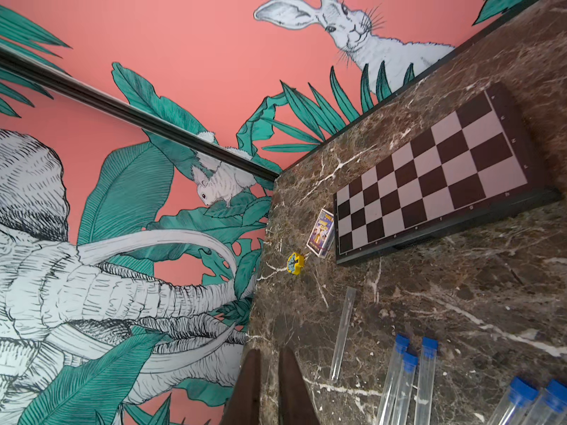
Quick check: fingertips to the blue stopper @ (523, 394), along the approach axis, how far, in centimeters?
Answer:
6.2 centimeters
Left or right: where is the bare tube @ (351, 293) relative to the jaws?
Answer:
Right
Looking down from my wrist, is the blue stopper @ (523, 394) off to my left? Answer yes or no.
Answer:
No
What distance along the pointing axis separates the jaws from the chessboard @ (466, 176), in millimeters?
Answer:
210 millimeters
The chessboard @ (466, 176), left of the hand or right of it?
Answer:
Right
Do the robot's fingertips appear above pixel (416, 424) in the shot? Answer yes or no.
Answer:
Yes
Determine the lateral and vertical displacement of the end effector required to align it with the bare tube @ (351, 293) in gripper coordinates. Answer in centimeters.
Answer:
Right: 14.2 centimeters / down: 20.7 centimeters
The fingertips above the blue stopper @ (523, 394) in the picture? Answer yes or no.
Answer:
Yes
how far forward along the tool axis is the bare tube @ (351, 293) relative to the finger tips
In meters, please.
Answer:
0.257 meters
